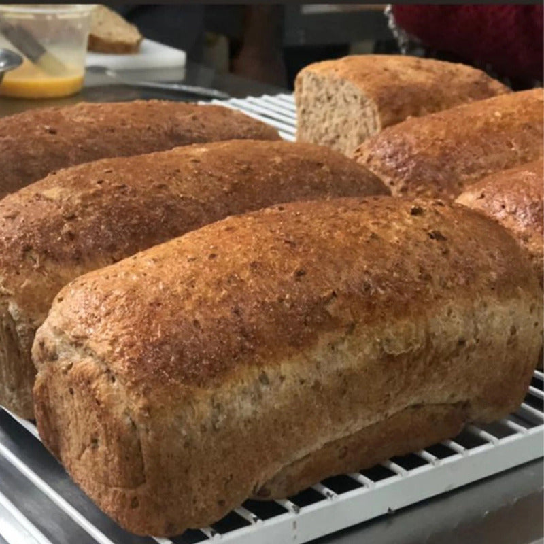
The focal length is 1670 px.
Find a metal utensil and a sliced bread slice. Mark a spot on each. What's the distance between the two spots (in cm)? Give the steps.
Metal utensil: pixel (158, 85), depth ≈ 186.4 cm
Sliced bread slice: pixel (112, 33), depth ≈ 198.8 cm
Gap across the image ≈ 9.9 cm
Depth gap = 198.8 - 186.4 = 12.4 cm
Total distance = √(gap across the image² + depth gap²) = √(9.9² + 12.4²) = 15.9 cm
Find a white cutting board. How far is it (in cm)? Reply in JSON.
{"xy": [141, 58], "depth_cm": 196.9}
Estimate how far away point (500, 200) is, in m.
1.358
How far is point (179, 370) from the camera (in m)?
1.118
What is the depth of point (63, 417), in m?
1.162
